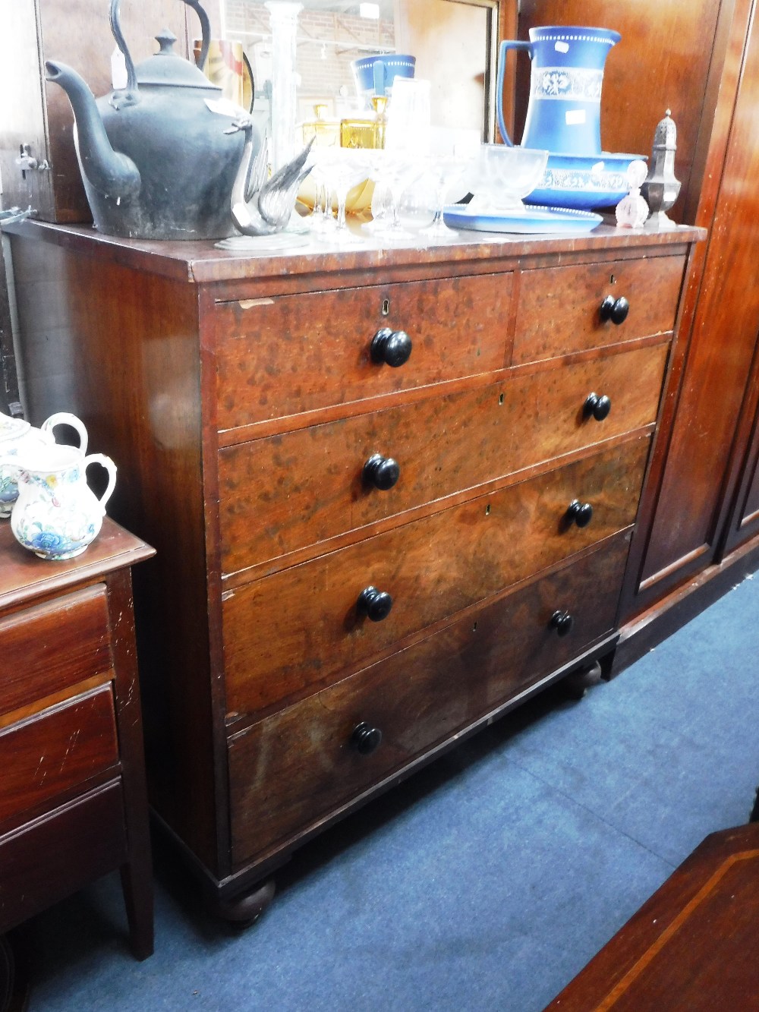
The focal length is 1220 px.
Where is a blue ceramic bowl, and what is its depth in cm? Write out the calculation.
Location: (583, 181)
Opposite edges: (524, 197), (645, 160)
Size in the image = sqrt((645 - 524)^2 + (197 - 160)^2) = 127 px
True size ≈ 26.6 cm
Depth = focal length * true size / size in the image = 1220 * 26.6 / 127 = 255.5 cm
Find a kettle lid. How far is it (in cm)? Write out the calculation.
Location: (171, 67)
Opposite edges: (148, 58), (221, 90)
Size in the image = sqrt((221 - 148)^2 + (90 - 58)^2) = 80 px
True size ≈ 13.1 cm
Depth = focal length * true size / size in the image = 1220 * 13.1 / 80 = 199.8 cm
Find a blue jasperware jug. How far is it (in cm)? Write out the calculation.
Location: (562, 88)
Opposite edges: (555, 151), (568, 26)
Size in the image = sqrt((568 - 555)^2 + (151 - 26)^2) = 126 px
True size ≈ 26.6 cm
Depth = focal length * true size / size in the image = 1220 * 26.6 / 126 = 257.6 cm
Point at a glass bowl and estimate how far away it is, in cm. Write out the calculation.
Location: (504, 175)
Opposite edges: (473, 193), (546, 152)
Size in the image = sqrt((546 - 473)^2 + (193 - 152)^2) = 84 px
True size ≈ 16.8 cm
Depth = focal length * true size / size in the image = 1220 * 16.8 / 84 = 244.0 cm
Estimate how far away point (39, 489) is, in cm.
189.6
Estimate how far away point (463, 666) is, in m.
2.573
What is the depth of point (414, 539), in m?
2.317
